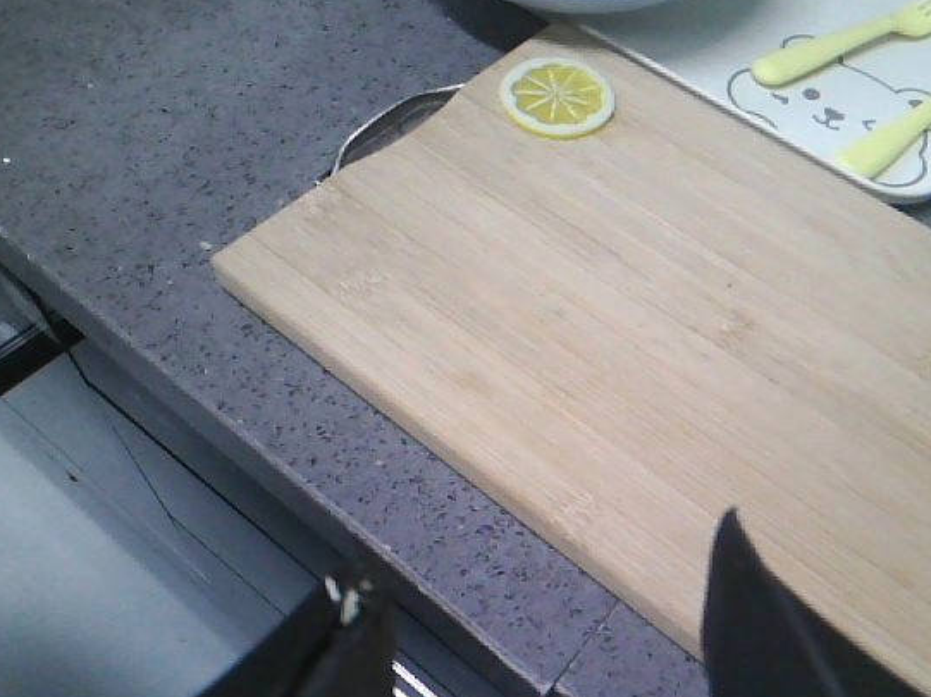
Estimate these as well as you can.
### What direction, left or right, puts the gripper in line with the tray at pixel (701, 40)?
right

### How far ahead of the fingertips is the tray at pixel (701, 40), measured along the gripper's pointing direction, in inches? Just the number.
17.0

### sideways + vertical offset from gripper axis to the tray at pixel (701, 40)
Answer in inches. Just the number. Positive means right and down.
(3.7, -3.3)

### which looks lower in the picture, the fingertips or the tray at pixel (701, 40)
the fingertips

